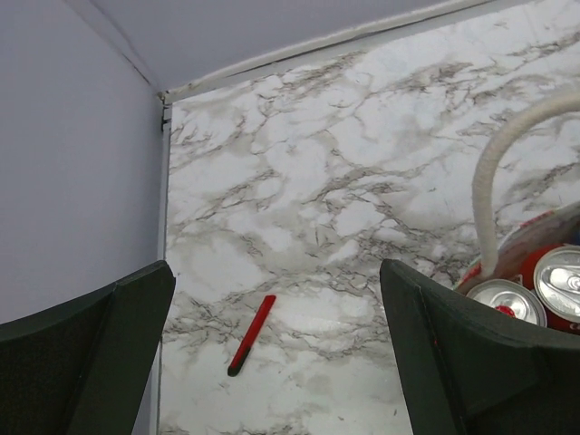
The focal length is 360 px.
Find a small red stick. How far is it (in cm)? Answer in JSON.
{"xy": [251, 334], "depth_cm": 41.1}
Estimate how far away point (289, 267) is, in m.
0.43
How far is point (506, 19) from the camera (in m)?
0.45
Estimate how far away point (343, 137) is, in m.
0.47
